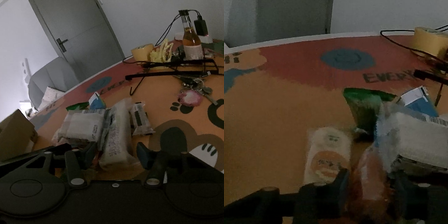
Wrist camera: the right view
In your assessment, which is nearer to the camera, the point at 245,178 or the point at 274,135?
the point at 245,178

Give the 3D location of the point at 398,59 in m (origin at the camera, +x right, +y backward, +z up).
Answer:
(0.119, -0.425, 0.102)

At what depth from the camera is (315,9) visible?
1.89 m

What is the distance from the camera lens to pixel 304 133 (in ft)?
0.81

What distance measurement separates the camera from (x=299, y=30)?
1.95 metres

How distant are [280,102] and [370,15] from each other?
50.51 inches

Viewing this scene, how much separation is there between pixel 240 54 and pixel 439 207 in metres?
0.42

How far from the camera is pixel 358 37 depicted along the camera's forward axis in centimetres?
51.1

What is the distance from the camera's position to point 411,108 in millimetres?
219

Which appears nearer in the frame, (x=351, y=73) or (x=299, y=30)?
(x=351, y=73)

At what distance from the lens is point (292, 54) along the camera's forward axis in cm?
40.9

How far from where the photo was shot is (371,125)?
0.23 m

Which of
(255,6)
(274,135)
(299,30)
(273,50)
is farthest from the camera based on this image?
(299,30)

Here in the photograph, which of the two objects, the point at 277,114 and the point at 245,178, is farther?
the point at 277,114

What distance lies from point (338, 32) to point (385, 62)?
1.57 meters

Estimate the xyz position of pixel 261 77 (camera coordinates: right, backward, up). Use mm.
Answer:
(-114, -336, 51)

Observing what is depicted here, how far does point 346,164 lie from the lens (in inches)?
7.21

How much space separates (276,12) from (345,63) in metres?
1.65

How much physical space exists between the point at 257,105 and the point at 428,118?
7.99 inches

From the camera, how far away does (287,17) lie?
1.83 m

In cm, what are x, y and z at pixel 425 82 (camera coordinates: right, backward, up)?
(14.7, -35.8, 5.0)

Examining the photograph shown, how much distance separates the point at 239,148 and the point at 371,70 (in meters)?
0.24

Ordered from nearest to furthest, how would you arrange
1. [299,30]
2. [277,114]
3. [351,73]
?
[277,114] → [351,73] → [299,30]
